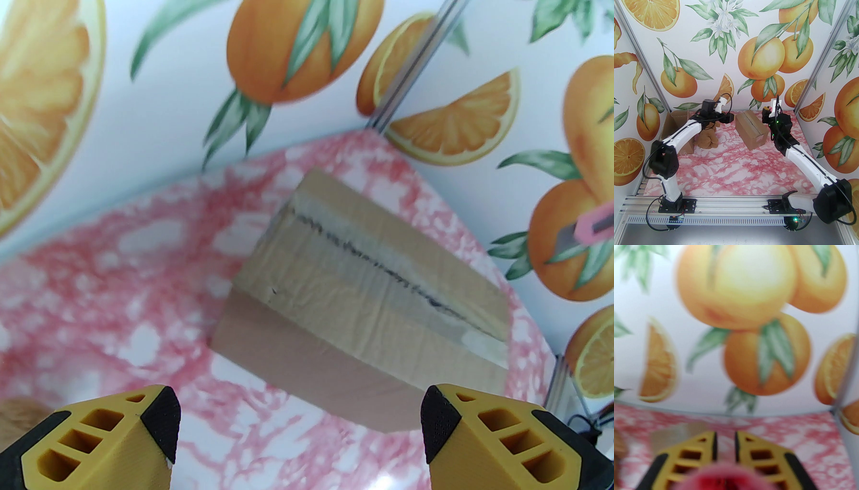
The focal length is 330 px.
Prompt: Estimate the camera's range to the taped box at column 364, row 306. Use centimeters.
Response: 20.1 cm.

Prompt: Do I correct left or right to get aligned with the taped box at column 364, row 306?
Response: Right.

